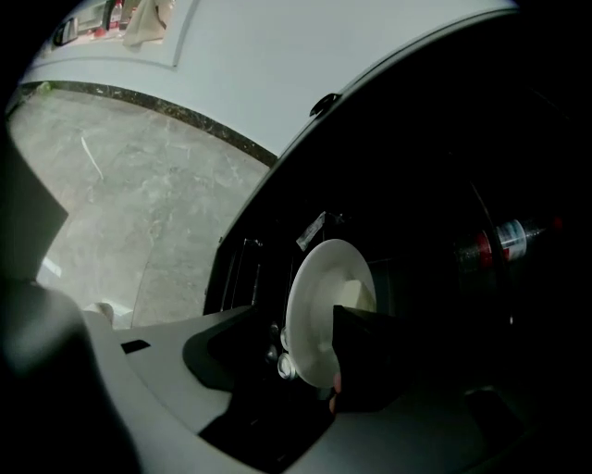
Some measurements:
Prompt: Is the spot at pixel (167, 268) or the spot at pixel (283, 142) the nearer one?
Response: The spot at pixel (167, 268).

Prompt: The spot at pixel (228, 127) to the spot at pixel (221, 169), how far? Report lengths in inches. A rough figure will do.
Response: 9 inches.

Prompt: Is the spot at pixel (316, 115) nearer to the point the photo was taken from than the spot at pixel (188, 173)? Answer yes or no.
Response: Yes.

Prompt: Depth estimate for the spot at pixel (221, 169), please. Report lengths in inches. A rough figure will do.
Response: 23 inches.

Prompt: the depth at the spot at pixel (186, 223)? Report lengths in inches. A rough figure will do.
Response: 18 inches.

Prompt: Report the depth value at the spot at pixel (228, 127). Report lengths in inches. A rough figure will do.
Response: 22 inches.

Prompt: Estimate how far the spot at pixel (283, 142) lies from the spot at pixel (316, 115) in the physical scene. Report lengths in inches. A rough figure will do.
Response: 26 inches.

